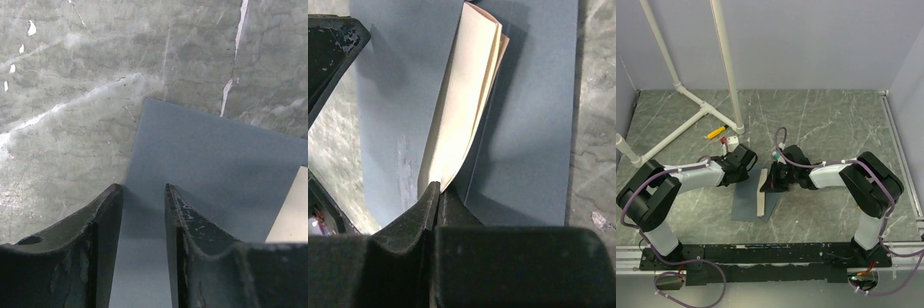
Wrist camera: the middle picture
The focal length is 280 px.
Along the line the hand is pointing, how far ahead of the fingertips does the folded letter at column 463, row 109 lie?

0.010 metres

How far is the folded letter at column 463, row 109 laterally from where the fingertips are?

right 0.009 metres

